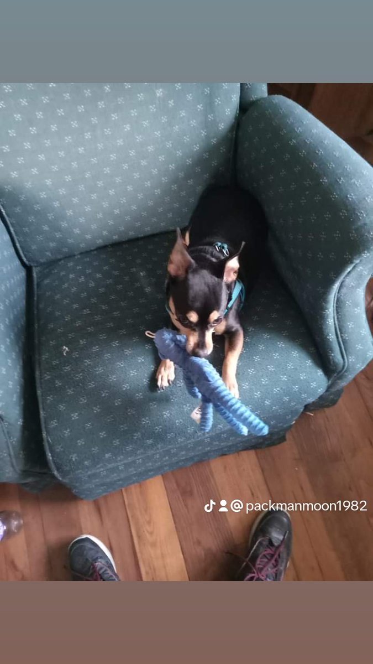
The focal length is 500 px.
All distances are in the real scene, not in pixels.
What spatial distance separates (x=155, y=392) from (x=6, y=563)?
2.55 feet

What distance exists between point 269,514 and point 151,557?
1.30 ft

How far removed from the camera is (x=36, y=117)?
134cm

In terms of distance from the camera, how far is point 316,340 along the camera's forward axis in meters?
1.40

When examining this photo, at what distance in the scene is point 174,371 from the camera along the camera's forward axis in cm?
132

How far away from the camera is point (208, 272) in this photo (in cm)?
129

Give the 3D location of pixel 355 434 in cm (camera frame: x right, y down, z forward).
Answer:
(60, 36, 176)

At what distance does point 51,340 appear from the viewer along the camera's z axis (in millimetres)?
1404

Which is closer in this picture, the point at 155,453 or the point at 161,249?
the point at 155,453

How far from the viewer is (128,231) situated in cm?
161

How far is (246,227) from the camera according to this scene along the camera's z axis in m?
1.50

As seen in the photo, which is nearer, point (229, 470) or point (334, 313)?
point (334, 313)

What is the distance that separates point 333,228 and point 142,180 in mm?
615

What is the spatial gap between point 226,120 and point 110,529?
133 centimetres

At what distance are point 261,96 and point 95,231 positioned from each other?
0.67m

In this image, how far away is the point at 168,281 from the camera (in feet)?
4.46

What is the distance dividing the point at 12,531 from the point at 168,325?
32.9 inches

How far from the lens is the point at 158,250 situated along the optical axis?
1.62m

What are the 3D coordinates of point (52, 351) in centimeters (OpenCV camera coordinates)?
(-37, 5, 138)

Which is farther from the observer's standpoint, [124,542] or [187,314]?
[124,542]

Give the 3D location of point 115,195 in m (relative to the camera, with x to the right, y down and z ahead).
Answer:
(-0.22, -0.42, 1.52)
